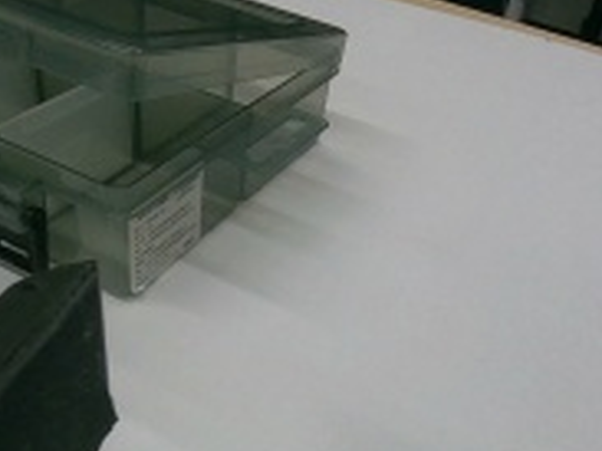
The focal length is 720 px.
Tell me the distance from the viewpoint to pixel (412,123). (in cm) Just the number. 32.8
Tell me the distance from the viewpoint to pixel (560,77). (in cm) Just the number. 38.8
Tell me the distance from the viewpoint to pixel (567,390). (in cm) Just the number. 20.8
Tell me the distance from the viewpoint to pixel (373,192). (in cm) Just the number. 28.0
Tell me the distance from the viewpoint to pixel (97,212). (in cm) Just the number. 19.6
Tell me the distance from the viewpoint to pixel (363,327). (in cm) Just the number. 21.9
